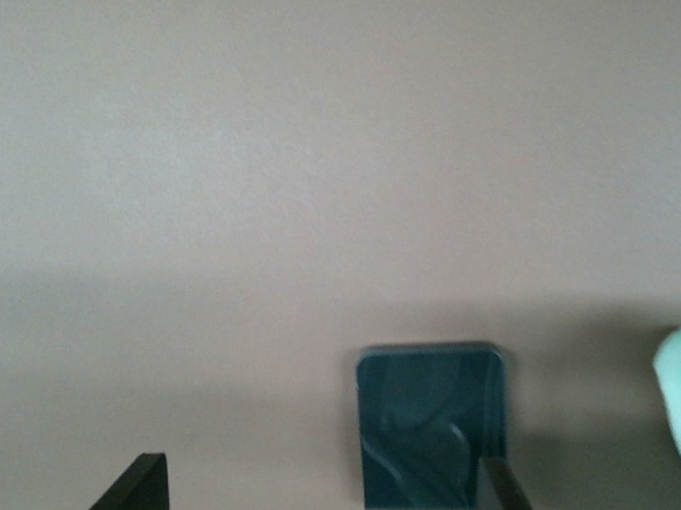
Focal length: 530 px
[INFO] est. distance the surface at (421,359) to the surface at (543,379): 0.06 metres.
[INFO] lens-to-surface at (175,192) distance: 0.29 metres.
[INFO] viewer distance to the surface at (460,428): 0.26 metres.
[INFO] depth to the surface at (426,457): 0.26 metres.
[INFO] lens-to-surface at (543,379) distance: 0.26 metres.
[INFO] the surface at (426,457) distance from the surface at (175,192): 0.19 metres.
